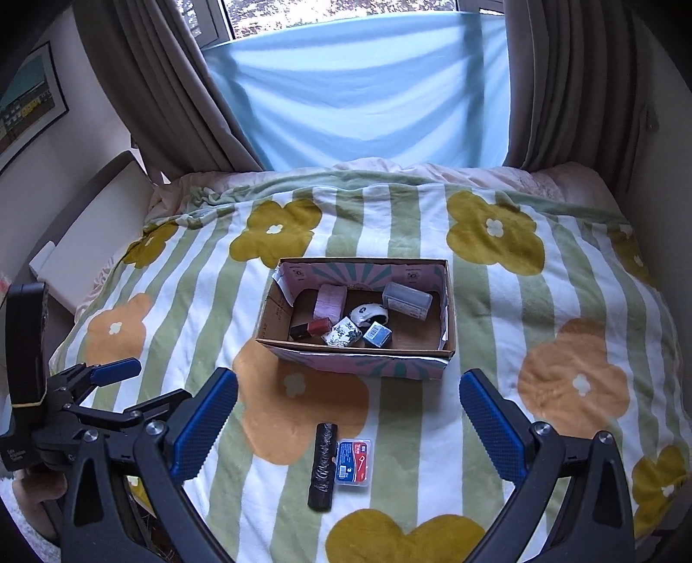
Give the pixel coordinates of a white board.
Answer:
(95, 225)

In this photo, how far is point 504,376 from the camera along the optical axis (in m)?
0.402

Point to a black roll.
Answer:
(322, 466)

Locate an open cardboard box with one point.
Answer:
(359, 362)

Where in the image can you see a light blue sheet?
(359,82)

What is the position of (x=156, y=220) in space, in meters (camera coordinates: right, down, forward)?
(-0.774, -0.306, 0.845)

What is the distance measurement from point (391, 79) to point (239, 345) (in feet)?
3.212

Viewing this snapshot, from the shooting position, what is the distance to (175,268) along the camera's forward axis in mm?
691

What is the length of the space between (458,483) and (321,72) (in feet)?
3.950

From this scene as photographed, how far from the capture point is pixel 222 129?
77.2 cm

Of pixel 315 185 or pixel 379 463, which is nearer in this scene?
pixel 379 463

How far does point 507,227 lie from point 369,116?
2.223 feet

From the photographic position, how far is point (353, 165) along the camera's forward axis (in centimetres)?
74.0

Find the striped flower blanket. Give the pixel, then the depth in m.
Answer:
[541, 329], 0.412 m

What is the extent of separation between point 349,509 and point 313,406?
7.56 inches

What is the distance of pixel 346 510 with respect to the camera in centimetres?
30.5

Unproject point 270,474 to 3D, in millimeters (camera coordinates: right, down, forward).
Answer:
(-128, 296, 356)

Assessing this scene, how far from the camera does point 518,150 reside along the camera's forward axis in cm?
65.8

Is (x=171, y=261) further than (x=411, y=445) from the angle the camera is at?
Yes

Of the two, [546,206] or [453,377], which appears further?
[546,206]

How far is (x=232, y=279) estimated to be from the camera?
1.989 ft

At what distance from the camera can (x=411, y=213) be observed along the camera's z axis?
2.090 ft
